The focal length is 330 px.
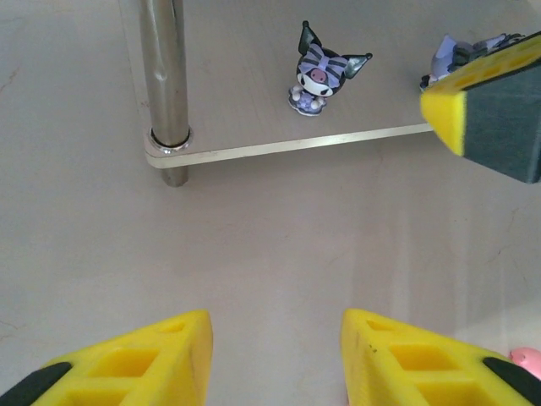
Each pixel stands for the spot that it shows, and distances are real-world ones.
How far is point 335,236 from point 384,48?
194 mm

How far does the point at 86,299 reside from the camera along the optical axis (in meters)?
0.245

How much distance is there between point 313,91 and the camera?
251 millimetres

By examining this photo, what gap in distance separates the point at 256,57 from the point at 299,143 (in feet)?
0.294

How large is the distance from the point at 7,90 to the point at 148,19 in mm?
241

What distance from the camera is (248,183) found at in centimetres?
31.3

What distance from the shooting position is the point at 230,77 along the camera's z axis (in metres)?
0.275

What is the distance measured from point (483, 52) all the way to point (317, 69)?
15.0cm

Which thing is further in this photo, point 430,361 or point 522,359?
point 522,359

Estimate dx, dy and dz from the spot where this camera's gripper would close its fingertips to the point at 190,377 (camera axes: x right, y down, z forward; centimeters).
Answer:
(-2.0, 0.4, -2.0)

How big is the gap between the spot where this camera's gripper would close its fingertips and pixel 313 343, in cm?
19.3

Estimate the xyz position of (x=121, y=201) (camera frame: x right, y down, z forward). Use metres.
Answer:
(-0.127, -0.001, 0.280)

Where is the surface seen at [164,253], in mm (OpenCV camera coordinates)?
(-87, 41, 271)

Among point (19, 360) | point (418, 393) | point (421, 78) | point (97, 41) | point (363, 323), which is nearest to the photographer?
point (418, 393)

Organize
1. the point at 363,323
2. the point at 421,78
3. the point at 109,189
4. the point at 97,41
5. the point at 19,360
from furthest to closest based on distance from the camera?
the point at 97,41
the point at 421,78
the point at 109,189
the point at 19,360
the point at 363,323

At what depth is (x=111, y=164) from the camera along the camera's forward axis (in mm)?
291

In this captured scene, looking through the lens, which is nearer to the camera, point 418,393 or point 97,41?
point 418,393

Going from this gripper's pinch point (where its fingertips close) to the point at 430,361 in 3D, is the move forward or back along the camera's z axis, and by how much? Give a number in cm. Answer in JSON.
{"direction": "back", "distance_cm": 2.3}

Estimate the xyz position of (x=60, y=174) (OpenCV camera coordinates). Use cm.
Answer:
(-17.8, -2.4, 27.8)

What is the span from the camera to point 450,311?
0.997 feet

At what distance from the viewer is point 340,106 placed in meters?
0.287

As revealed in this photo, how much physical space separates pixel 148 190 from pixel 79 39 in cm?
18.6

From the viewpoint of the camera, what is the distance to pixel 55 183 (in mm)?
274

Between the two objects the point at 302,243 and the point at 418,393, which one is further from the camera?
the point at 302,243

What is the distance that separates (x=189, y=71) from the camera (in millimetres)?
268

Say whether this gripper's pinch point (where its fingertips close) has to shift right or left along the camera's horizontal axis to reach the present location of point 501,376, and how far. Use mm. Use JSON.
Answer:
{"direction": "right", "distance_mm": 39}

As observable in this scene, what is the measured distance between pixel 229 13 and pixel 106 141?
6.41 inches
